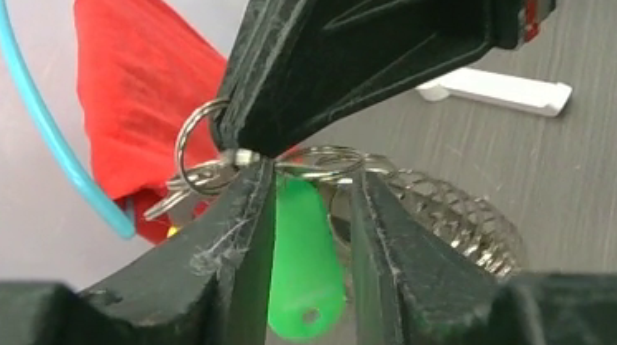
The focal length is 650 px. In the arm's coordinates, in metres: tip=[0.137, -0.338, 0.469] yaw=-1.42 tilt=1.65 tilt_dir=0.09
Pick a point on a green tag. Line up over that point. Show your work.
Green tag: pixel (300, 259)
Where the gripper would land: (319, 185)
Offset right in the picture ≈ -0.012 m
Offset up in the picture ≈ -0.011 m
Picture right, in the arm's axes = (cos(yaw), sin(yaw)) = (cos(-1.42), sin(-1.42)) = (0.150, -0.989)
Picture up, in the arm's axes = (-sin(yaw), cos(yaw)) = (0.989, 0.150)
Move = offset right * picture right + offset up * picture up = -0.012 * (0.150, -0.989) + (-0.011) * (0.989, 0.150) = (-0.013, 0.010) m
Goal = tip + move = (0.137, -0.338) + (-0.013, 0.010) = (0.124, -0.328) m
Length of the move = sqrt((-0.013)^2 + 0.010^2) = 0.016 m
Lined up before moving (within 0.02 m)? 0.016 < 0.02, so yes
